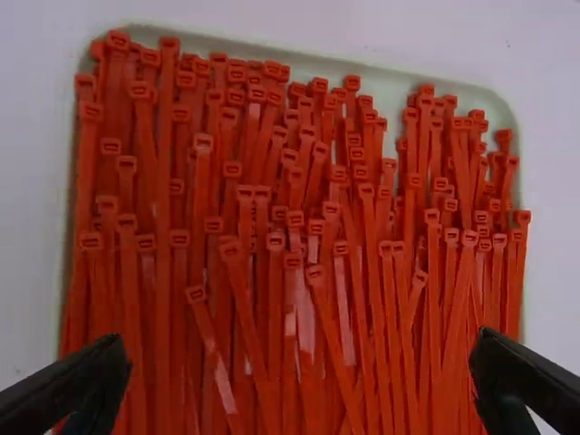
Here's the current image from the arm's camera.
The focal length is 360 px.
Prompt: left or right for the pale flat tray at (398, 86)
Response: right

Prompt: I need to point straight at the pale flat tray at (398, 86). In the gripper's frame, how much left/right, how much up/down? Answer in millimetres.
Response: 62 millimetres to the right; 51 millimetres up

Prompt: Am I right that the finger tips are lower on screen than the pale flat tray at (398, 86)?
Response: yes

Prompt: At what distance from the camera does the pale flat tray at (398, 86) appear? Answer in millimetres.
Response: 221 millimetres

